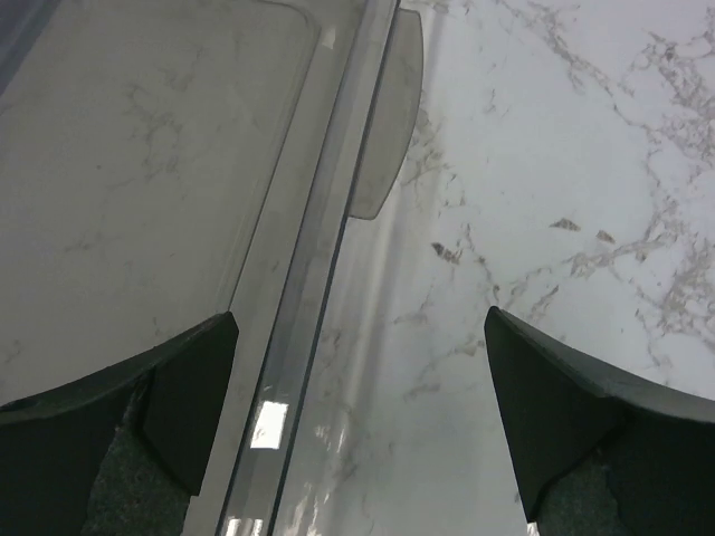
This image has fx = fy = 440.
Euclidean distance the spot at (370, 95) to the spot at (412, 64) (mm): 35
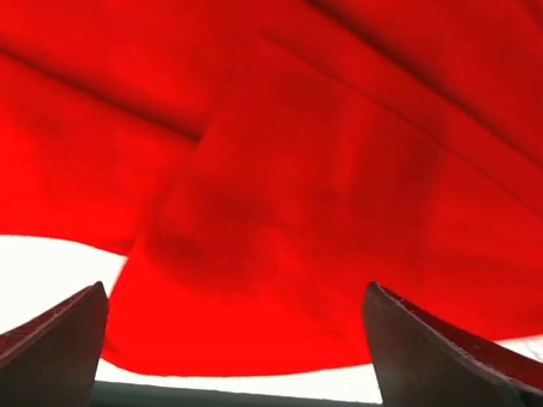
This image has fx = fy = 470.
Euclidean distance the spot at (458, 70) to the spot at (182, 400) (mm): 189
